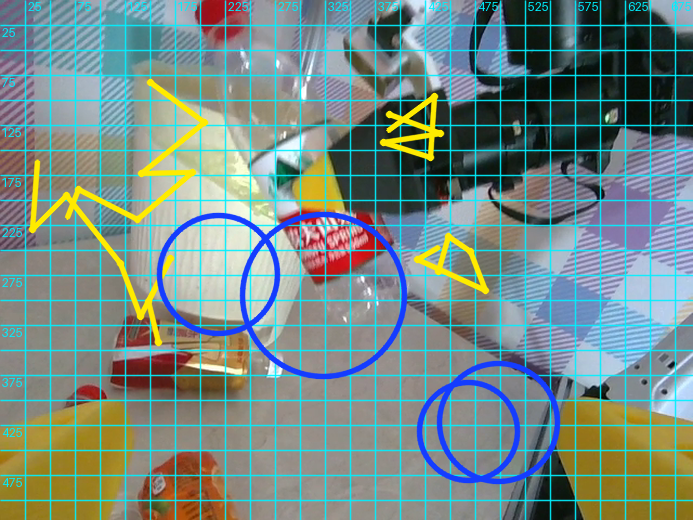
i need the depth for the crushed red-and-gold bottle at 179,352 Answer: 0.440 m
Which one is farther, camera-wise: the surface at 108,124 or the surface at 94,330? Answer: the surface at 108,124
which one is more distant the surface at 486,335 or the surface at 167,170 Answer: the surface at 486,335
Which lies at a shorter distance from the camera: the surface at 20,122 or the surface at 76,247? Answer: the surface at 20,122
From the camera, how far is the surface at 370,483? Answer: 0.443 m
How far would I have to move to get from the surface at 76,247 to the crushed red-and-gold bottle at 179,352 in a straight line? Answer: 0.349 m
